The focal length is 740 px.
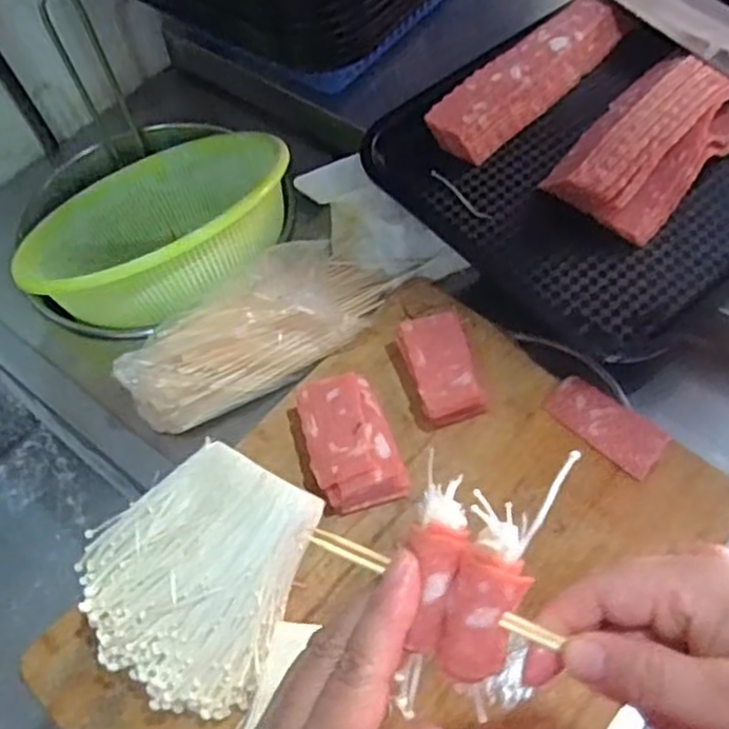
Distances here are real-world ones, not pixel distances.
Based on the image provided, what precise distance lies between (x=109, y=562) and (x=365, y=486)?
163mm

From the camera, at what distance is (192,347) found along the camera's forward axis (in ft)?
1.773

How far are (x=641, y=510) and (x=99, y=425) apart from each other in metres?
0.400

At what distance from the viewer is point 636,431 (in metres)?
0.519

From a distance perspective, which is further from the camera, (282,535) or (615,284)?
(615,284)

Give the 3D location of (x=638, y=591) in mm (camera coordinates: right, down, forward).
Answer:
(90, 74, 242)

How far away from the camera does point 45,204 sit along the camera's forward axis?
2.316ft

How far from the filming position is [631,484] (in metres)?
0.496

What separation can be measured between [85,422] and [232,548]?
209mm

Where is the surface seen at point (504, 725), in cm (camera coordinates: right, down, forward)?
(8.1, 20.9, 43.0)

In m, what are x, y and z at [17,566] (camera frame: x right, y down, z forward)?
(-0.365, 0.212, 0.779)

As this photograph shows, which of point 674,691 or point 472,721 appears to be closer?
point 674,691

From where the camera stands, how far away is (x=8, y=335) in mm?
625

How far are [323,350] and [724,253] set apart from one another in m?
0.305

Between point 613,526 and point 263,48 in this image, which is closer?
point 613,526

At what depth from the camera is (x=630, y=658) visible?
234 millimetres

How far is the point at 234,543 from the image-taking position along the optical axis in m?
0.436

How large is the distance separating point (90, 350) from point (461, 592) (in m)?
0.346

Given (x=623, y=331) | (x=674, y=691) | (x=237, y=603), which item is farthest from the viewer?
(x=623, y=331)

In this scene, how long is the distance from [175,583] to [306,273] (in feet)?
0.734

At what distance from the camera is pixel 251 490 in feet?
1.459

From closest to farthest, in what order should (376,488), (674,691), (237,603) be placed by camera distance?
(674,691)
(237,603)
(376,488)

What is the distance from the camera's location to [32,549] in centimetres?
79.1
